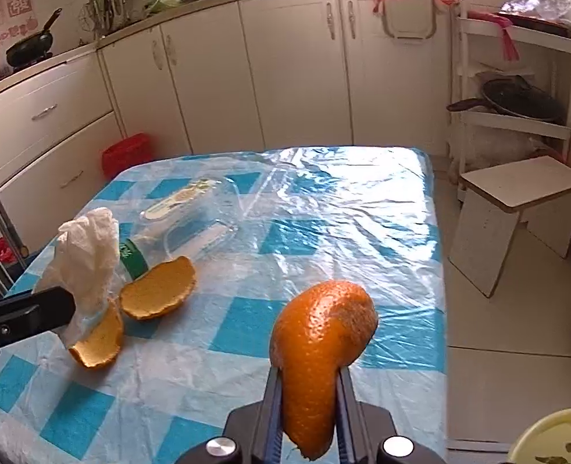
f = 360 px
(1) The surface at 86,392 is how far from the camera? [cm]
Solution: Roughly 22.5 cm.
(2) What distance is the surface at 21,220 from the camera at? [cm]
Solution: Roughly 113.1 cm.
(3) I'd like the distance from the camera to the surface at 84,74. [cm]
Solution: Roughly 135.2 cm.
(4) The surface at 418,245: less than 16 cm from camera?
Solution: No.
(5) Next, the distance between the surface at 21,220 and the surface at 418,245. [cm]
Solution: Roughly 142.8 cm.
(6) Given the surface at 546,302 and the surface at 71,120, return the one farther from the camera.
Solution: The surface at 71,120.
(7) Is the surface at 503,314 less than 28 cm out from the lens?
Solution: No.
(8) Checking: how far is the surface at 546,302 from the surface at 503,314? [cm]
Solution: Roughly 14.1 cm.
